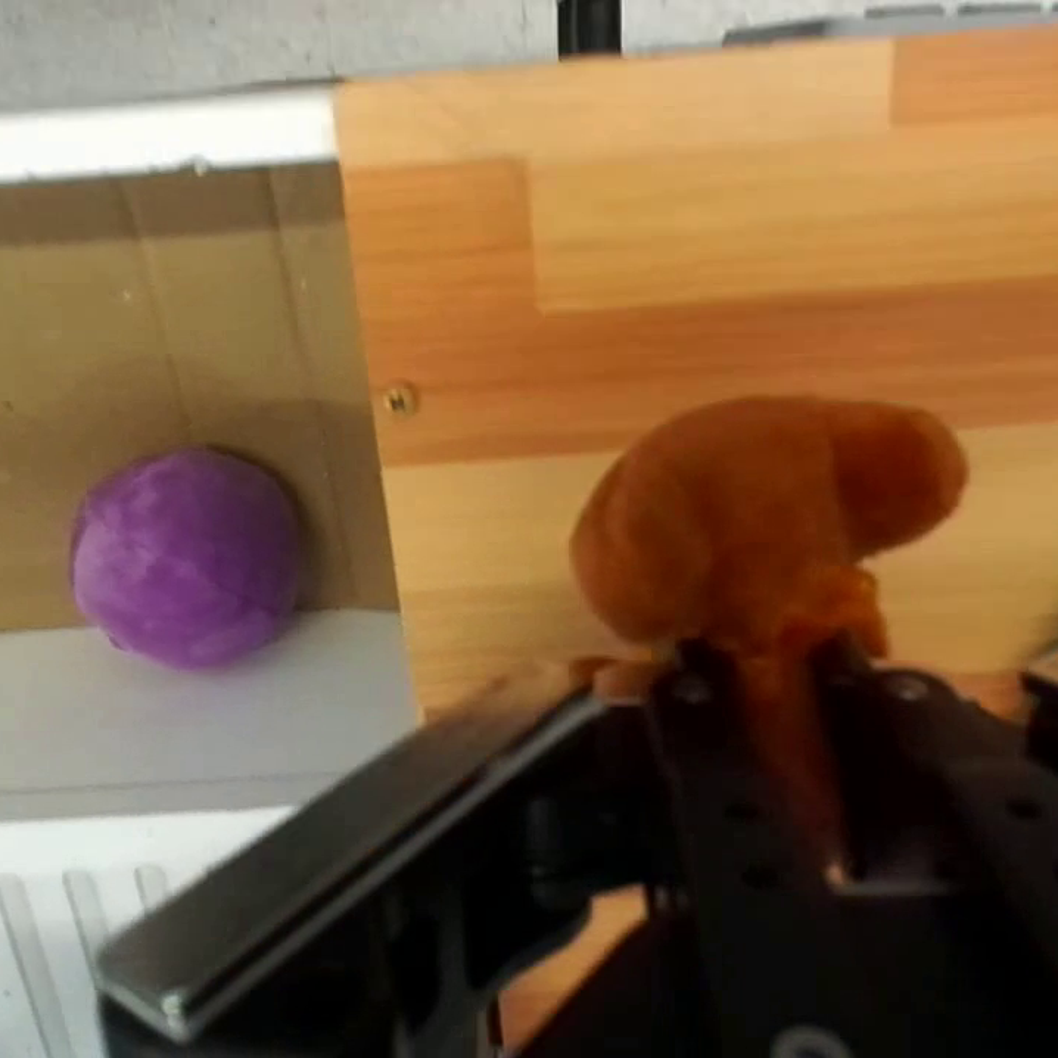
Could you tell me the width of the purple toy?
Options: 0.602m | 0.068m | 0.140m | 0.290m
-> 0.068m
